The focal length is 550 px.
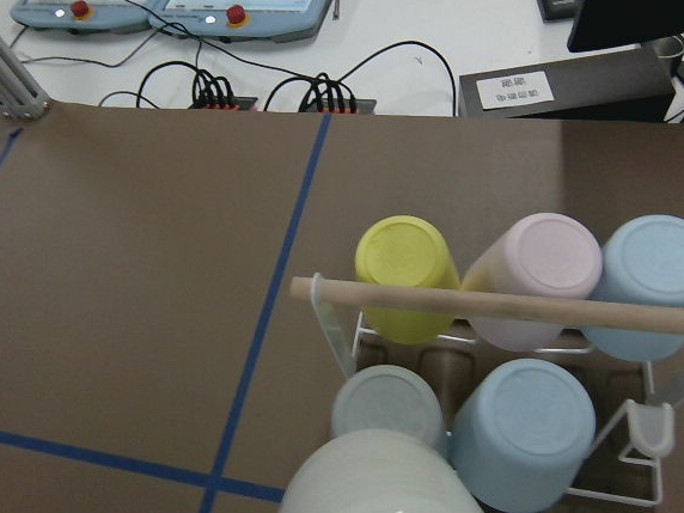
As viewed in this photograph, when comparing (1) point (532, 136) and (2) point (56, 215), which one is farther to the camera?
(2) point (56, 215)

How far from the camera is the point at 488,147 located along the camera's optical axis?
1.863 feet

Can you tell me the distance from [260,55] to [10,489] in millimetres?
661

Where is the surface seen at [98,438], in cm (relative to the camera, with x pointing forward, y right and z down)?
(47.7, -20.9, 15.6)

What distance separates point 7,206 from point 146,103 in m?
0.28

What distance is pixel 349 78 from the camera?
2.623ft

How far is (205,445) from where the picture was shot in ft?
1.51

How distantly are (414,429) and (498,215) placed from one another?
293 mm

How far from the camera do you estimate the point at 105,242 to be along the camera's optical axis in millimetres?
585

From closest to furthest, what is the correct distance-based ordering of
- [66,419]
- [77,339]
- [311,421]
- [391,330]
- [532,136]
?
[391,330] < [311,421] < [66,419] < [77,339] < [532,136]

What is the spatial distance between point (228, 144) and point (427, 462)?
0.51m

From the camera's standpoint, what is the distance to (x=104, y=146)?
66.0cm

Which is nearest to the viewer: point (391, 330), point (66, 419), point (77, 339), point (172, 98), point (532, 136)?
point (391, 330)

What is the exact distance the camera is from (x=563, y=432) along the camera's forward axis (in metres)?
0.28

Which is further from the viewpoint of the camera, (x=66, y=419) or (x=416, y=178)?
(x=416, y=178)

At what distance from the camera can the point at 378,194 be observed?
0.56 metres

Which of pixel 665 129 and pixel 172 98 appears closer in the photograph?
pixel 665 129

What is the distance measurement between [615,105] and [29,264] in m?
0.67

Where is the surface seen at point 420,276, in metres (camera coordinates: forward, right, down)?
(0.331, 0.047, 0.012)

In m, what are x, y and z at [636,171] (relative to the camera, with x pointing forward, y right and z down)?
(0.525, 0.281, -0.081)

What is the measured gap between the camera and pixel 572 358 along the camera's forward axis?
44.7 cm

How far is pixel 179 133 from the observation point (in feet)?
2.13

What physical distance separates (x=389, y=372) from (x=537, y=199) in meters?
0.30
